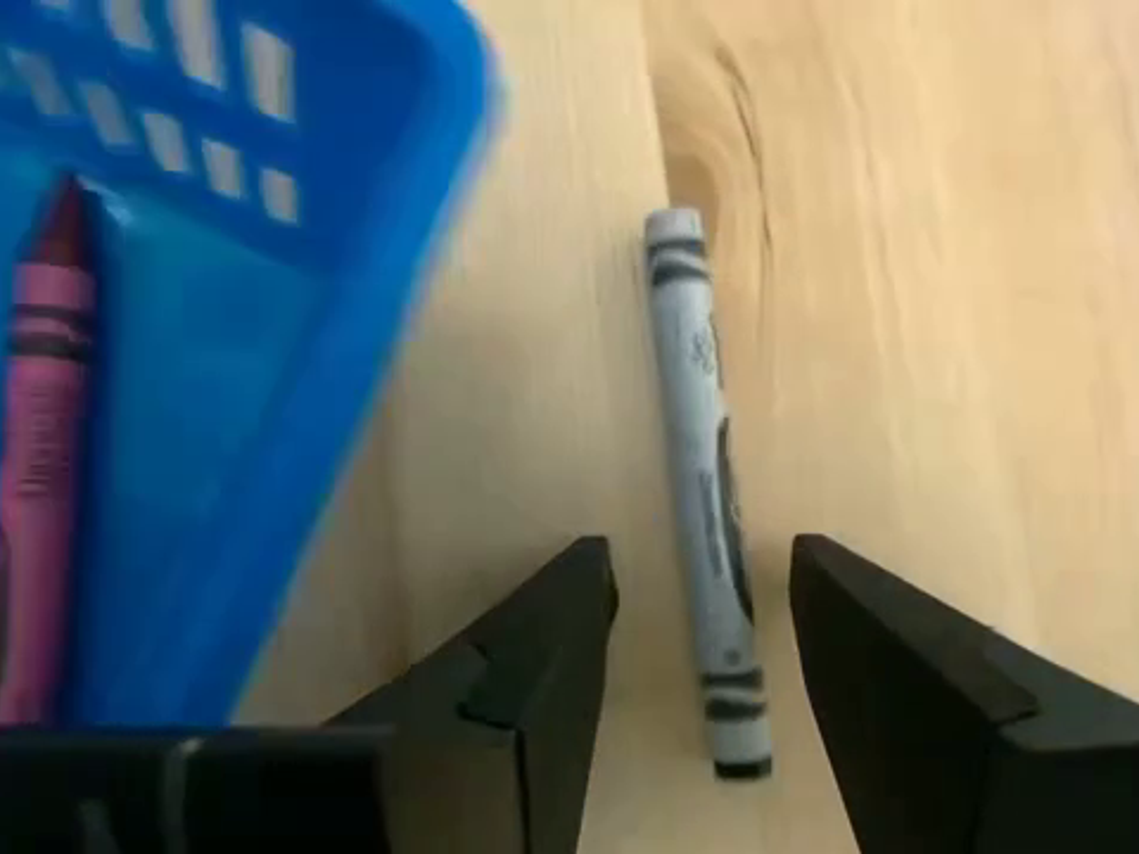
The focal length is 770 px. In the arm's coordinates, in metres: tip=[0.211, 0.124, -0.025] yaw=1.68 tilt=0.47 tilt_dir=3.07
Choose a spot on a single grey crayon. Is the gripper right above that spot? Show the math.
Single grey crayon: at (703, 511)
Spot straight below the gripper: (709, 562)
Offset right in the picture ≈ -0.003 m
Offset up in the picture ≈ 0.007 m
Picture right, in the arm's axes = (cos(yaw), sin(yaw)) = (cos(1.68), sin(1.68)) = (-0.109, 0.994)
Picture up, in the arm's axes = (-sin(yaw), cos(yaw)) = (-0.994, -0.109)
Move = offset right × picture right + offset up × picture up = -0.003 × (-0.109, 0.994) + 0.007 × (-0.994, -0.109) = (-0.007, -0.004) m
New position = tip + move = (0.211, 0.124) + (-0.007, -0.004) = (0.204, 0.120) m
Distance to move = √((-0.007)² + (-0.004)²) = 0.008 m
Lined up (within 0.02 m)? 0.008 < 0.02, so yes
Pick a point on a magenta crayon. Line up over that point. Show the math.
Magenta crayon: at (34, 451)
Spot straight below the gripper: (709, 562)
Offset right in the picture ≈ -0.082 m
Offset up in the picture ≈ 0.014 m
Picture right, in the arm's axes = (cos(yaw), sin(yaw)) = (cos(1.68), sin(1.68)) = (-0.109, 0.994)
Picture up, in the arm's axes = (-sin(yaw), cos(yaw)) = (-0.994, -0.109)
Move = offset right × picture right + offset up × picture up = -0.082 × (-0.109, 0.994) + 0.014 × (-0.994, -0.109) = (-0.005, -0.083) m
New position = tip + move = (0.211, 0.124) + (-0.005, -0.083) = (0.206, 0.041) m
Distance to move = √((-0.005)² + (-0.083)²) = 0.083 m
Lined up before moving (within 0.02 m)? 0.083 ≥ 0.02, so no
